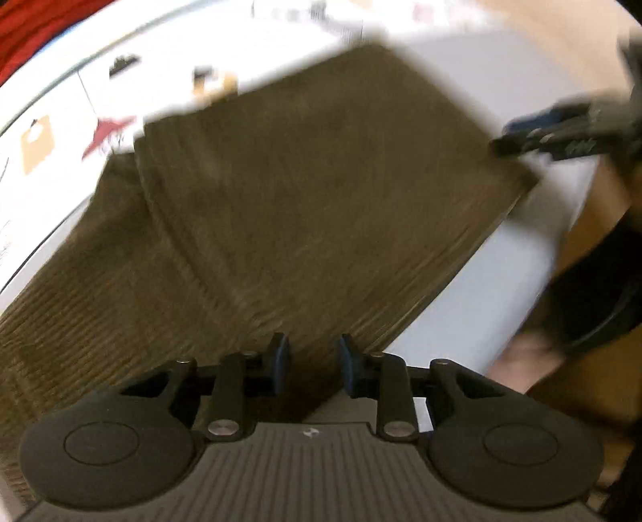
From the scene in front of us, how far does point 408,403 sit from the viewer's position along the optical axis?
0.07 metres

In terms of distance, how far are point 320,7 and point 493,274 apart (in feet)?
1.59

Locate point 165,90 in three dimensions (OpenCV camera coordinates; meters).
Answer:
(-0.183, -0.202, 0.280)

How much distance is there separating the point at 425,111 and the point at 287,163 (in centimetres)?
16.1

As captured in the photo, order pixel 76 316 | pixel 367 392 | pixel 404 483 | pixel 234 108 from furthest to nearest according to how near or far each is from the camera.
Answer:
pixel 234 108 → pixel 76 316 → pixel 367 392 → pixel 404 483

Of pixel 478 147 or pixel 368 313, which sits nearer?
pixel 368 313

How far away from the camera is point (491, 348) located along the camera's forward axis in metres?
0.20

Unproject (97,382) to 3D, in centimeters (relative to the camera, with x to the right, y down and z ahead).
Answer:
(-15.2, 8.1, 15.3)

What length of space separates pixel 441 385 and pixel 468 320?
5.66 inches

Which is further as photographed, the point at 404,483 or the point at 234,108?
the point at 234,108

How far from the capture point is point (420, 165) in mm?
241

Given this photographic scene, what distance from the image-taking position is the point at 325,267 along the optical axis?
0.20 metres

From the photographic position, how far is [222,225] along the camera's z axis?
0.20m

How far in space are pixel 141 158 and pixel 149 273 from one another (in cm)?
10.0

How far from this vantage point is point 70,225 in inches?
8.26

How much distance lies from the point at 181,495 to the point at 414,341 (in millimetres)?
182

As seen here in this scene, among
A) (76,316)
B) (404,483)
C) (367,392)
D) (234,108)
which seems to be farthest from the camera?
(234,108)

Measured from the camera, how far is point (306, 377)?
6.79 inches

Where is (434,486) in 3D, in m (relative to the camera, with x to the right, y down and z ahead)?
(0.021, 0.041, 0.041)

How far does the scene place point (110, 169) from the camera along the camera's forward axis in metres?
0.21

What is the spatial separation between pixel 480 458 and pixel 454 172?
24.5cm

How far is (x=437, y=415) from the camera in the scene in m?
0.08

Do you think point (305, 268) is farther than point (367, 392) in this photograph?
Yes
